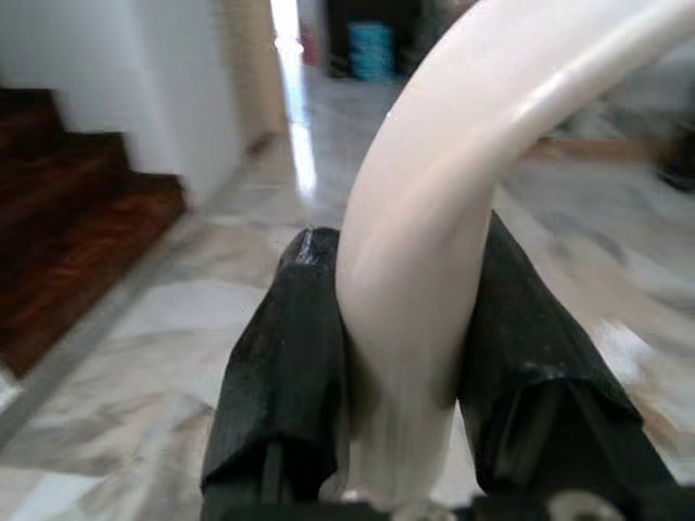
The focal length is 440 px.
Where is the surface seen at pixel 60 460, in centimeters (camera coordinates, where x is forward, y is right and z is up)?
(89.9, -60.2, -43.1)

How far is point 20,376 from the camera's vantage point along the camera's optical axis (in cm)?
94.9

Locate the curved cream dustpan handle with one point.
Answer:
[456, 175]

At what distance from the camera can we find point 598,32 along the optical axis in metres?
0.067

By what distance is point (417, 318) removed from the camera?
0.060m

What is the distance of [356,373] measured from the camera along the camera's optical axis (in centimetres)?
6.6

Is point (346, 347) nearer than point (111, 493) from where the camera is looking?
Yes

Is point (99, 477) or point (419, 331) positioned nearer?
point (419, 331)

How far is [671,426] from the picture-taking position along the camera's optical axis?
2.833 ft

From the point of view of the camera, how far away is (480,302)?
0.212 feet

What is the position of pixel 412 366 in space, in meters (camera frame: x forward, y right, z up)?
(0.065, 0.009, -0.017)

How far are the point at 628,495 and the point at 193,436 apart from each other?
99.7 centimetres

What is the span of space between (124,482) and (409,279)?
3.362 feet

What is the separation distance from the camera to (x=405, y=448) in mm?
76

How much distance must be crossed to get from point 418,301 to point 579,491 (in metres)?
0.049

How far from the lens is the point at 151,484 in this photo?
84.9cm

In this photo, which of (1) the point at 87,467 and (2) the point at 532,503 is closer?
(2) the point at 532,503

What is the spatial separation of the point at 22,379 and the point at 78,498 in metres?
0.304
